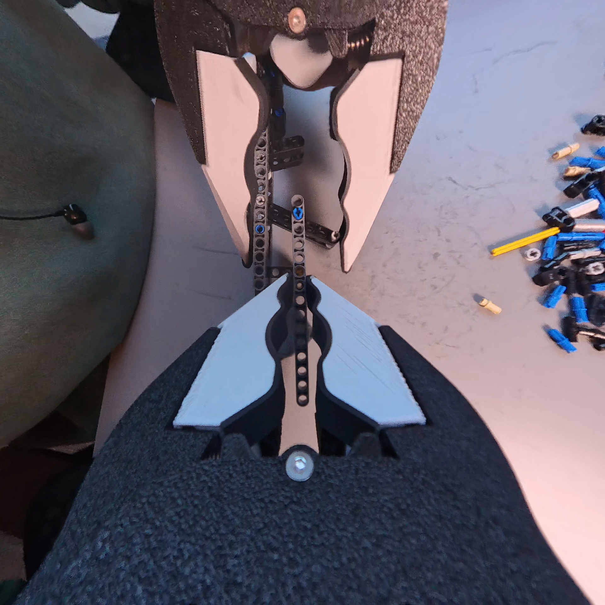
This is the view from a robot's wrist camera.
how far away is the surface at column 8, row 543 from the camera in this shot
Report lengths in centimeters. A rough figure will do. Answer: Somewhere near 34cm.
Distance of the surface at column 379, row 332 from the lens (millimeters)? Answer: The surface at column 379, row 332 sits about 93mm away.
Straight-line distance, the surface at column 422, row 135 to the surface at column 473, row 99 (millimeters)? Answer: About 42mm.
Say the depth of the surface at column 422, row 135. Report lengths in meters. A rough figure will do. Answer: That's 0.19m.
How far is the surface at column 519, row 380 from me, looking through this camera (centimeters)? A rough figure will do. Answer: It's 16cm away.
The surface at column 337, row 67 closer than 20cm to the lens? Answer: yep
